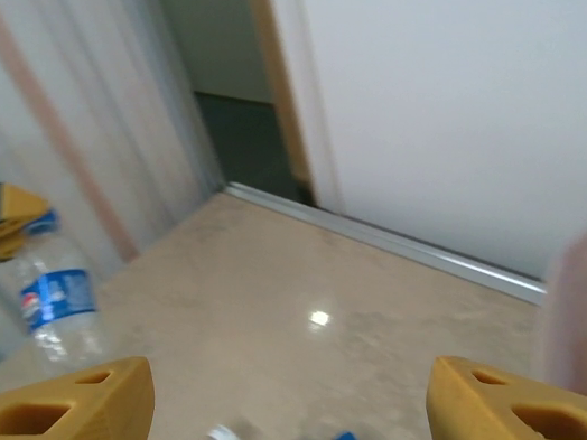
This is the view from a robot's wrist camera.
At what distance from the camera does the point at (84, 110) appear?
A. 1.647 m
B. 0.782 m
B
Depth of the point at (14, 292) from the viewer?
A. 0.776 m
B. 1.450 m
A
Please report the distance between the lens and the point at (7, 180).
A. 0.720 m
B. 0.346 m
A
